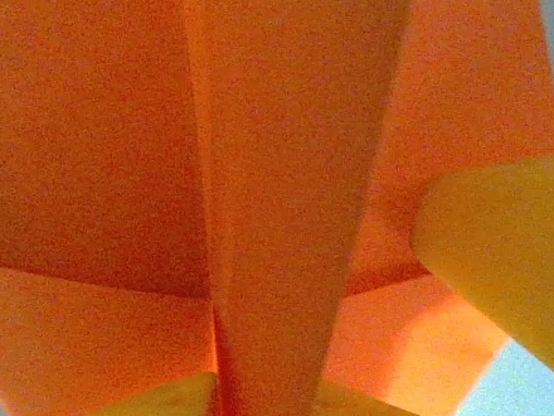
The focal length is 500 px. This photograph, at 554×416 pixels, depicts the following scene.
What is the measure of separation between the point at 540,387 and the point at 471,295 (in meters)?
0.099

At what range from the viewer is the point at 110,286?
88 millimetres

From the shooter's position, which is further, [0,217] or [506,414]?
[506,414]

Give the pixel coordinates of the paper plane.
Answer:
(258, 138)

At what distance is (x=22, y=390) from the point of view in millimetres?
84

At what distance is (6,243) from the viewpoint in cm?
7.9

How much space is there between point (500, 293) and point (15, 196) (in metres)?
0.079

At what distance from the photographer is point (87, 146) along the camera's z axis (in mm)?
84

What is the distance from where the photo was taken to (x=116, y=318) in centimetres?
9.0

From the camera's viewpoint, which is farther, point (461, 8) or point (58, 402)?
point (461, 8)

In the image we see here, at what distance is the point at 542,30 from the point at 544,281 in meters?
0.089

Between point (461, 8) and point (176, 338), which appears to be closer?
point (176, 338)

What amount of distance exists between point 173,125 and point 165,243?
0.072ft

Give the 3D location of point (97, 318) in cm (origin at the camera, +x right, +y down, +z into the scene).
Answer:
(-3.3, 2.0, 8.8)

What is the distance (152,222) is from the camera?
9.1 centimetres

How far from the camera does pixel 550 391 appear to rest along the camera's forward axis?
6.37 inches

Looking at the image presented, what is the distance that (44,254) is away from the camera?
0.082 meters

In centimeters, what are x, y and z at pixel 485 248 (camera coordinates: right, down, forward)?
(3.3, 0.7, 8.2)
